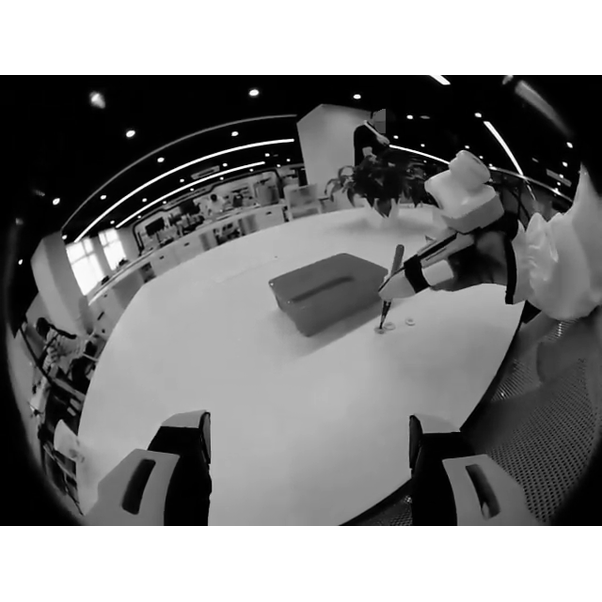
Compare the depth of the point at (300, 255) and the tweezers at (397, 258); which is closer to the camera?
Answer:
The tweezers at (397, 258).
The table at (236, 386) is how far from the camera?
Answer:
Approx. 23.3cm.
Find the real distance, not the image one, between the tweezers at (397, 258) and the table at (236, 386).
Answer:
Approx. 25.3cm.
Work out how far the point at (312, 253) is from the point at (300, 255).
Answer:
Approx. 3.7cm.
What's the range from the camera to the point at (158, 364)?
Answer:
Approx. 28.3cm.
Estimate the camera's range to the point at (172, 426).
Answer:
Approx. 7.0cm.
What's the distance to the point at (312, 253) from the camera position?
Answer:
Approx. 55.7cm.
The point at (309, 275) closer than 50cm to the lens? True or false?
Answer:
True.
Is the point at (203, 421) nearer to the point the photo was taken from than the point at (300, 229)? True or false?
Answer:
True.
